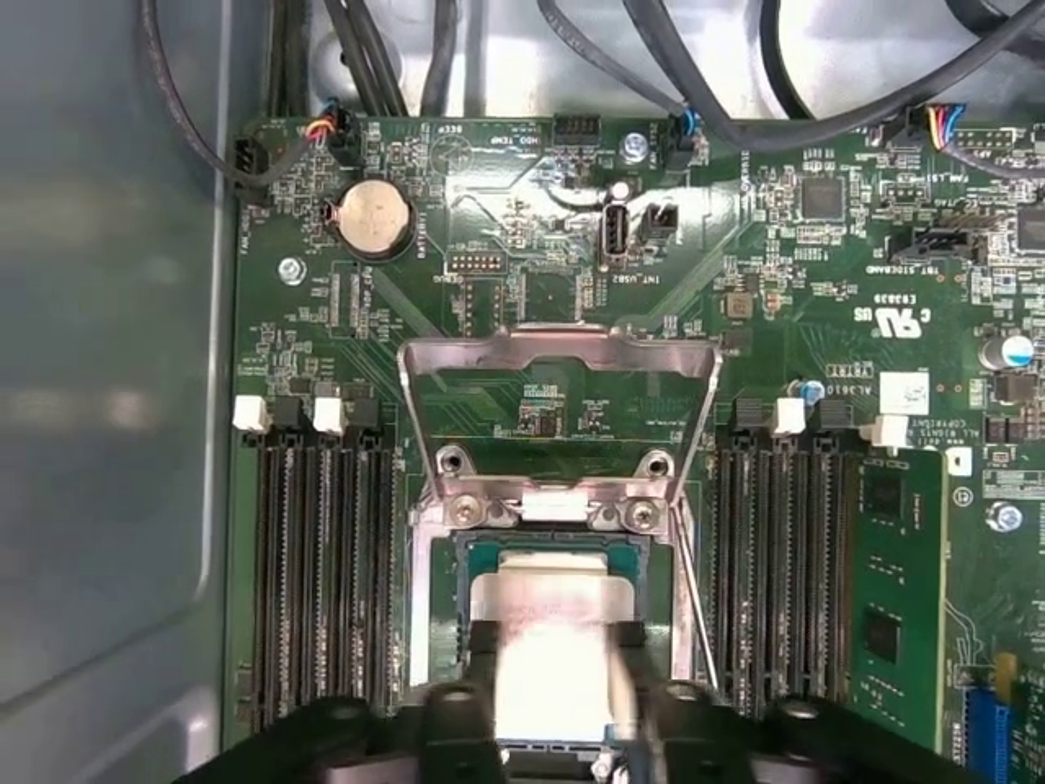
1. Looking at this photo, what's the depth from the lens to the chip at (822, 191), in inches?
6.9 in
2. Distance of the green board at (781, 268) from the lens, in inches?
6.9 in
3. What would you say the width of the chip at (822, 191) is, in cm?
1.1 cm
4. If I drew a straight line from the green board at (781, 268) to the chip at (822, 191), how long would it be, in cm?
2.4 cm
